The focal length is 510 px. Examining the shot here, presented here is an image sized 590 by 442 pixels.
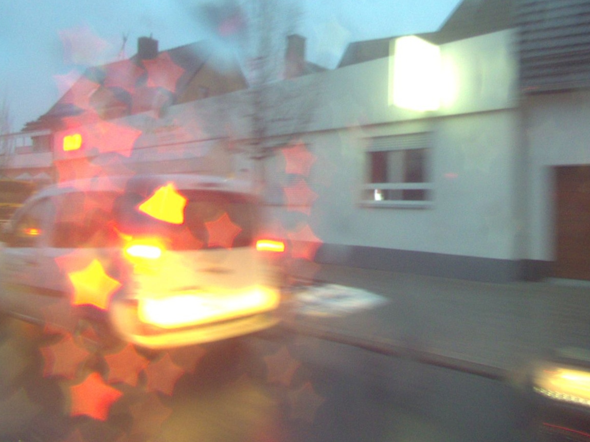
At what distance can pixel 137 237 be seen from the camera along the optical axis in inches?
172

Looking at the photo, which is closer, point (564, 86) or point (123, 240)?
point (123, 240)

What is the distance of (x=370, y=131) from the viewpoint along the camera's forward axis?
11.7 meters

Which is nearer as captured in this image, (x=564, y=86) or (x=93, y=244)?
(x=93, y=244)

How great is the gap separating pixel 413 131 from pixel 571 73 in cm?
329

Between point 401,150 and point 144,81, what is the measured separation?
26040mm

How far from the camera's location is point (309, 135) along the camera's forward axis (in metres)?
13.2

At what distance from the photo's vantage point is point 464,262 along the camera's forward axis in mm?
10036

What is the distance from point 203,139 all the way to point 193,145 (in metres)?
0.57

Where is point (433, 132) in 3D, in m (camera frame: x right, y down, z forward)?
(2.92, -1.82, 10.59)

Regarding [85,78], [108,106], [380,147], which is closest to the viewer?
[380,147]

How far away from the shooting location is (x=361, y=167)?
473 inches

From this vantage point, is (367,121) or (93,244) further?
(367,121)

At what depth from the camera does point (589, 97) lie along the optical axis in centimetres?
876

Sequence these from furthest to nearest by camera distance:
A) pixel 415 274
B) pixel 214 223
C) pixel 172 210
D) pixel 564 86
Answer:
1. pixel 415 274
2. pixel 564 86
3. pixel 214 223
4. pixel 172 210

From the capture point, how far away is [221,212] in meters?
5.02

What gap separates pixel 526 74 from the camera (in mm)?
9190

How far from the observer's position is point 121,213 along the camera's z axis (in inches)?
201

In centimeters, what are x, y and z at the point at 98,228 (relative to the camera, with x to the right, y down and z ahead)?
(-184, 7, 496)

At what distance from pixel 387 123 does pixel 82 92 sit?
3723 centimetres

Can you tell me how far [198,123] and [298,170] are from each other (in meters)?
5.00

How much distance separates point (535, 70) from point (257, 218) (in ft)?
22.3

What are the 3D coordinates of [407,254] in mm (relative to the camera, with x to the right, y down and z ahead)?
(2429, 701, 11022)
